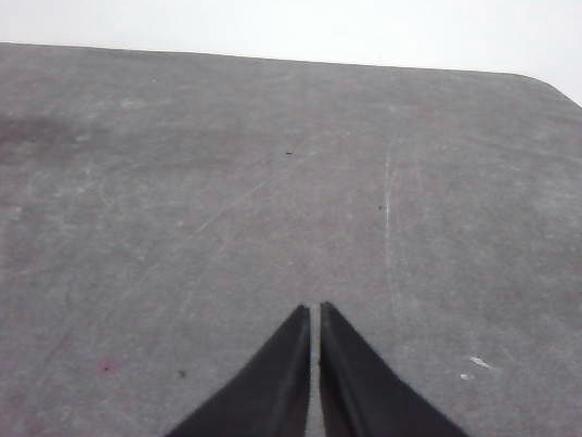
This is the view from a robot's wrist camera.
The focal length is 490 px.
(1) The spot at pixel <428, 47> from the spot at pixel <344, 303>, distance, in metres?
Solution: 0.51 m.
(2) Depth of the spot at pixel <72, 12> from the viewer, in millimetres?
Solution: 658 mm.
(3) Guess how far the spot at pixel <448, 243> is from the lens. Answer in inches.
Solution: 14 in.
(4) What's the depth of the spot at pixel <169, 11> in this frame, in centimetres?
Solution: 66 cm.
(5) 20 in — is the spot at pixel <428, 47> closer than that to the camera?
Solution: No.
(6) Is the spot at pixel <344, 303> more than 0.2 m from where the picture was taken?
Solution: Yes.
